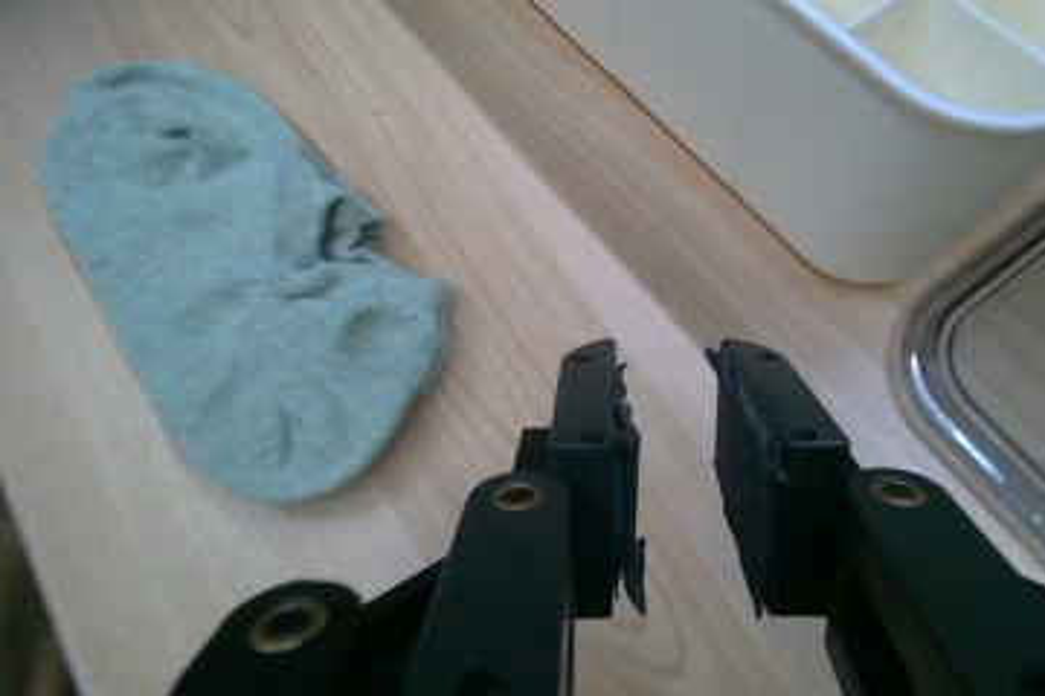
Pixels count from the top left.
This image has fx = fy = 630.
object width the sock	8.0 centimeters.
